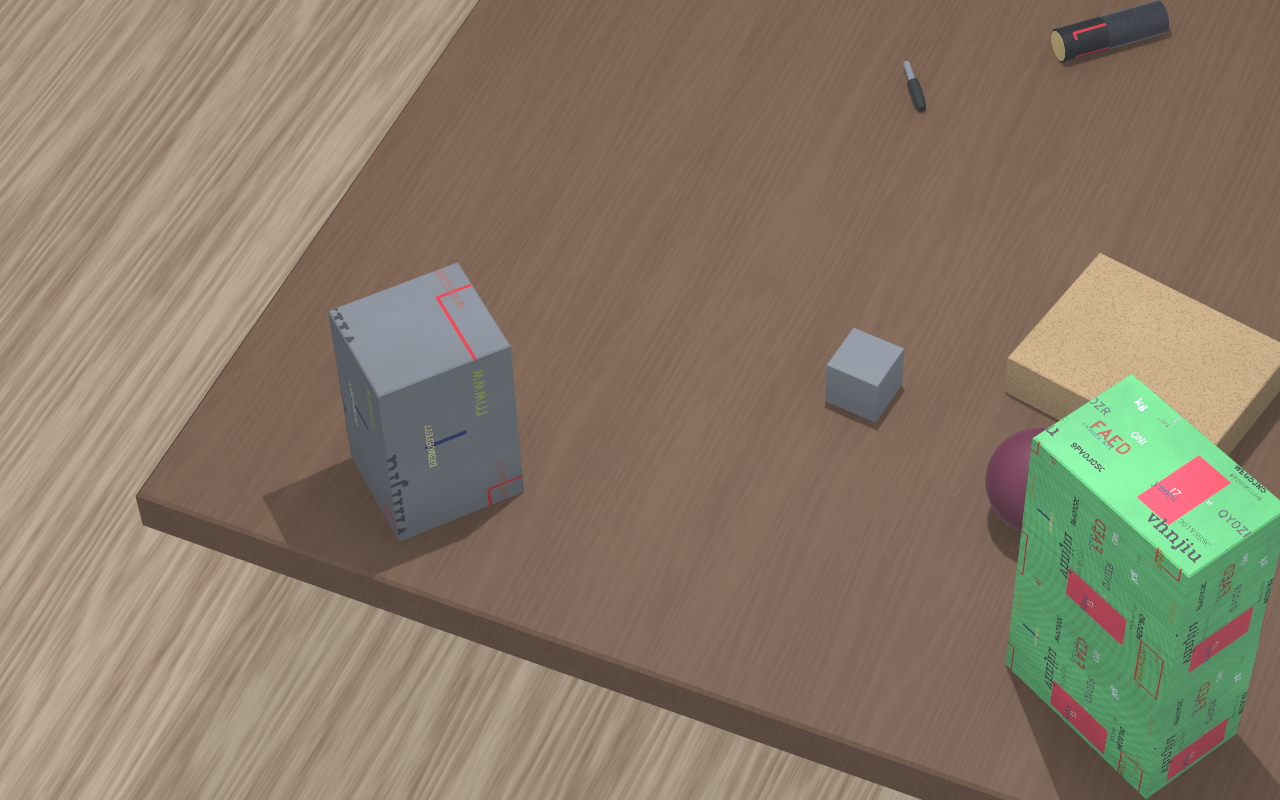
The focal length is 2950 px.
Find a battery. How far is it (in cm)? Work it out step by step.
Pixel: (1109, 31)
Endpoints: (1052, 47), (1167, 14)
Size in the image = sqrt((1167 - 1052)^2 + (47 - 14)^2) = 120 px
Real size: about 7.5 cm
Distance from the camera = focal length * real size / size in the image = 2950 * 7.5 / 120 = 184.4 cm
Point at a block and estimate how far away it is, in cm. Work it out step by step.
Pixel: (864, 374)
Endpoints: (849, 410), (879, 338)
Size in the image = sqrt((879 - 849)^2 + (410 - 338)^2) = 78 px
Real size: about 4.3 cm
Distance from the camera = focal length * real size / size in the image = 2950 * 4.3 / 78 = 162.6 cm
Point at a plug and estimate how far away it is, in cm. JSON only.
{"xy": [915, 88], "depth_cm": 177.9}
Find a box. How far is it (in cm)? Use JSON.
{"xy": [1141, 583], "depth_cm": 135.8}
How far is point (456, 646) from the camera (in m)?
2.47
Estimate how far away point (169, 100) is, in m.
2.90
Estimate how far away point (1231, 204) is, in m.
1.72
